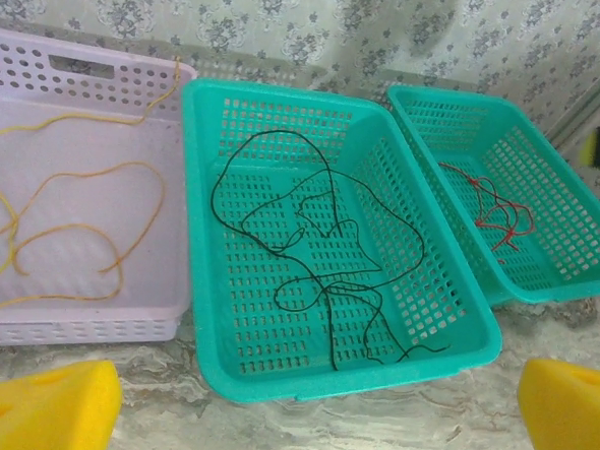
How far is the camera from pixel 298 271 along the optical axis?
1.476ft

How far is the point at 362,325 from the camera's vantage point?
1.414ft

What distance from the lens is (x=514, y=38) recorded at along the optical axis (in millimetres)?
630

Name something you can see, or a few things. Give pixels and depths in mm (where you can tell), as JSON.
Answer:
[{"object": "yellow-orange cable", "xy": [82, 226]}, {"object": "lilac basket", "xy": [82, 74], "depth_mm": 480}, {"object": "black cable", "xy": [317, 252]}]

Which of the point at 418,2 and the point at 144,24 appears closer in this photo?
the point at 144,24

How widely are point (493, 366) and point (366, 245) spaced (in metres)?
0.204

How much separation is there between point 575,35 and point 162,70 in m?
0.657

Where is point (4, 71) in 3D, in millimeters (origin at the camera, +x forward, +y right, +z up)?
(463, -336, 175)

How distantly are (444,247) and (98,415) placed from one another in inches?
14.63

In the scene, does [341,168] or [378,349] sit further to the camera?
[341,168]

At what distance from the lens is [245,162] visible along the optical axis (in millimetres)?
520

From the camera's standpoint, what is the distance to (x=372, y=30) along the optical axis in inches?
22.53

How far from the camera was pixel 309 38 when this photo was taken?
56.3 cm

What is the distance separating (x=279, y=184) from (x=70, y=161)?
24.2 cm

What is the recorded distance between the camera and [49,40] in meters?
0.453

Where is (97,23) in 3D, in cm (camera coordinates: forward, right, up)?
(49.4, -24.8, 24.6)

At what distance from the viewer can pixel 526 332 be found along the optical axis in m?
0.496

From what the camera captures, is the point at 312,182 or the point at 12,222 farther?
the point at 312,182
